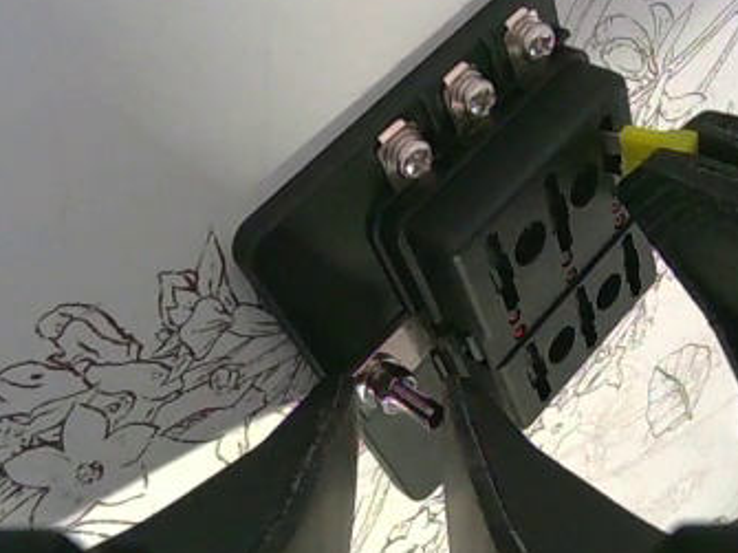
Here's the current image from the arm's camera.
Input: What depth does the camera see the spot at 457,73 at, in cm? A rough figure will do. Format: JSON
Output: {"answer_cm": 14}
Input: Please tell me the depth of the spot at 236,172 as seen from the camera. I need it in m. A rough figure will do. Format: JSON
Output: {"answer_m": 0.13}
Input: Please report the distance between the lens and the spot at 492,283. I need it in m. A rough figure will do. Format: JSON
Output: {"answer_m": 0.14}
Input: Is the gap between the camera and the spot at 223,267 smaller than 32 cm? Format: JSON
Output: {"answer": true}
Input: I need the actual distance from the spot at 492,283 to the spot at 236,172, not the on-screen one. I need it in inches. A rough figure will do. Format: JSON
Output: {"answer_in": 2}
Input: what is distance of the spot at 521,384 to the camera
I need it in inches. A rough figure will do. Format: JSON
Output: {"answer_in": 6}
